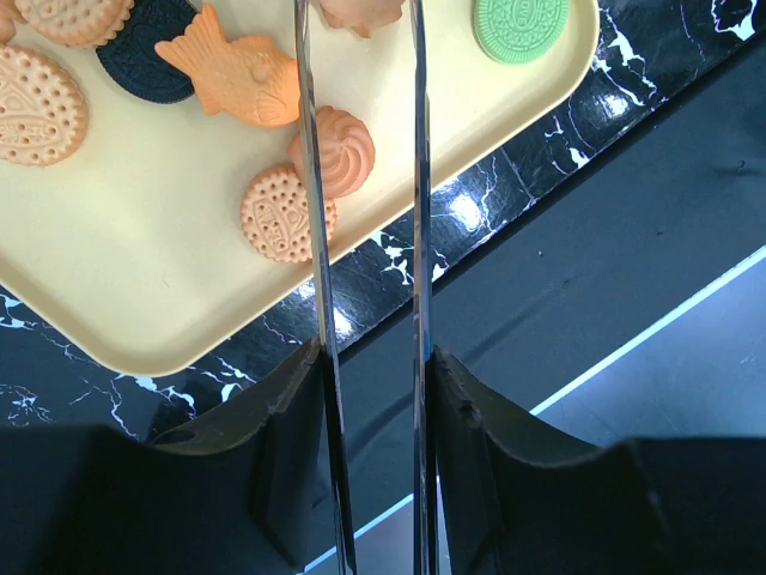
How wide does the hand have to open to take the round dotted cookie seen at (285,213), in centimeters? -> 3.3 centimeters
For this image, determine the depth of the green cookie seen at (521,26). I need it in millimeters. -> 217 millimeters
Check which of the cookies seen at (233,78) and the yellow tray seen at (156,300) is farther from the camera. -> the yellow tray
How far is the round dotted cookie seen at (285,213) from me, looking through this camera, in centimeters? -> 23.1 centimeters
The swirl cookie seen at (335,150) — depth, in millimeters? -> 214 millimeters
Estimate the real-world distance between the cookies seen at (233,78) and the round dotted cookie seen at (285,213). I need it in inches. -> 2.5 inches
